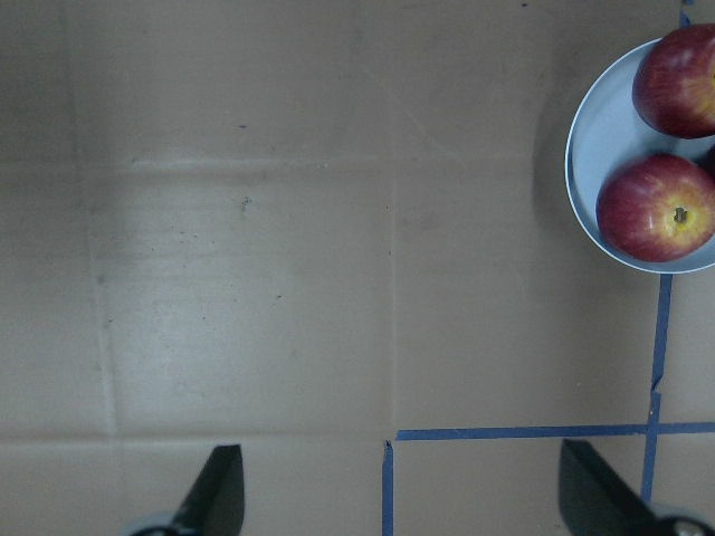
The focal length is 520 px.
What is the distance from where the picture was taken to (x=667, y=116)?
1.201 ft

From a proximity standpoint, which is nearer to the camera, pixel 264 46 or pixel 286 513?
pixel 264 46

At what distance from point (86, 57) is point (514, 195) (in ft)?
1.169

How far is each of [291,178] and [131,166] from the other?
129mm

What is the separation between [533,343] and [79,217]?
396 millimetres

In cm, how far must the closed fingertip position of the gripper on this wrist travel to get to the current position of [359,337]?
28.7

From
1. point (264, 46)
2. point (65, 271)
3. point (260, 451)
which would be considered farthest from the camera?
point (260, 451)

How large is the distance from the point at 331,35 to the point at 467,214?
7.02 inches

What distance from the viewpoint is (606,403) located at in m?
0.462

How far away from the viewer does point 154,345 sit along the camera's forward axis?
1.461 ft

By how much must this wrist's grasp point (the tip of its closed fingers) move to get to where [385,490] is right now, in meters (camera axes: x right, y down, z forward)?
(0.013, 0.145, 0.314)

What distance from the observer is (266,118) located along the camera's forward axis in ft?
1.354

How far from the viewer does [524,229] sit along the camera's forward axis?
17.01 inches

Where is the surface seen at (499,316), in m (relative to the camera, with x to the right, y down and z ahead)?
(0.121, 0.040, 0.446)

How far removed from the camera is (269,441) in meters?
0.463

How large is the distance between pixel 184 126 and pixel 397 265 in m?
0.204

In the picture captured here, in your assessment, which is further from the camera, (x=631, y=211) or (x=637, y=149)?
(x=637, y=149)

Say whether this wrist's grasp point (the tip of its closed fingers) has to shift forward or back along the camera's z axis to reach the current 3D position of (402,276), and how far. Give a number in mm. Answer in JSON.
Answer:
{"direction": "forward", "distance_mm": 277}

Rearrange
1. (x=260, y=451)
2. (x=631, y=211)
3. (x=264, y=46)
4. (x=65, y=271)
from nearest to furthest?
(x=631, y=211), (x=264, y=46), (x=65, y=271), (x=260, y=451)

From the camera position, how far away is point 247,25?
1.311ft

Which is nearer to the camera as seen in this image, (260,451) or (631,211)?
(631,211)

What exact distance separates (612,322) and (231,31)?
39.5 cm

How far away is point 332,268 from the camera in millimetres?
436

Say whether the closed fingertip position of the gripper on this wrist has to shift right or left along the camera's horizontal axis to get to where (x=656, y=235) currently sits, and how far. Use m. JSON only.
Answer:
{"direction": "right", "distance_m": 0.197}

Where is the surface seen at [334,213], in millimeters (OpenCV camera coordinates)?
(-20, -46, 427)

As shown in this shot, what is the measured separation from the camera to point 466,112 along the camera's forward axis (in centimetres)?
41.4

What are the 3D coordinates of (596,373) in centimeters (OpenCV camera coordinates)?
(20.9, 9.2, 45.7)
